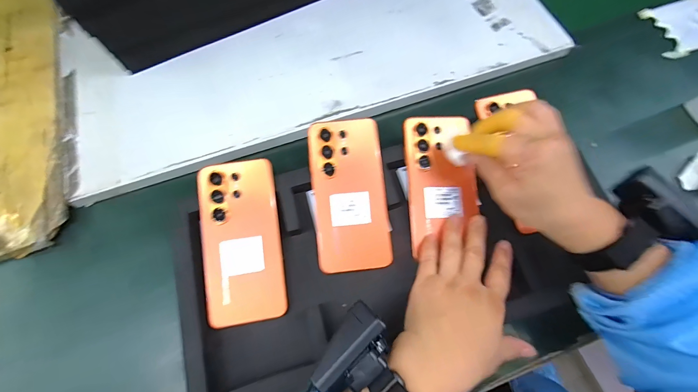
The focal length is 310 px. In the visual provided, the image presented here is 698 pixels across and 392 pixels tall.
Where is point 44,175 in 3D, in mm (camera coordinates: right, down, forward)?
(-367, -24, 369)

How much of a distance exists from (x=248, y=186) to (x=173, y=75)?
23.7 cm

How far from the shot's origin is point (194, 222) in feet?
1.086

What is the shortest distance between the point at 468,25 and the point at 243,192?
0.406 meters

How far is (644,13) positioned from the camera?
0.497 m

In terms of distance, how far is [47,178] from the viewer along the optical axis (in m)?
0.367

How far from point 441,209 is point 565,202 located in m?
0.119

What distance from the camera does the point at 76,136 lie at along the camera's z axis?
0.385 meters

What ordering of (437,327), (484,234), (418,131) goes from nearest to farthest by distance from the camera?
(437,327) → (484,234) → (418,131)

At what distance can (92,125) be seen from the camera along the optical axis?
1.286 feet

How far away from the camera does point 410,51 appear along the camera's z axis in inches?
16.69

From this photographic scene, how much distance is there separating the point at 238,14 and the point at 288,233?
367mm

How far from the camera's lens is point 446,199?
13.76 inches

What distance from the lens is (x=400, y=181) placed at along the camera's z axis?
1.239 ft

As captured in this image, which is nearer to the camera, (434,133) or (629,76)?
(434,133)

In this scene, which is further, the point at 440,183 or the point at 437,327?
the point at 440,183

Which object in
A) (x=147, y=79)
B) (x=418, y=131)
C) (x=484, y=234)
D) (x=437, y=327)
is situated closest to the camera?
(x=437, y=327)

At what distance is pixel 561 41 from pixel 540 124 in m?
0.281

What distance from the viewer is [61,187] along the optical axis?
14.23 inches

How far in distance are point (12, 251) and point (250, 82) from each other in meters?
0.338

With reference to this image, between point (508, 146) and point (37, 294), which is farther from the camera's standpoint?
point (37, 294)

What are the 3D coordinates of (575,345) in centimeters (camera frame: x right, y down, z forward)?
(24.2, 16.0, 32.7)

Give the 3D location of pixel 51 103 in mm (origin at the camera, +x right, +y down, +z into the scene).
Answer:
(-393, -122, 405)
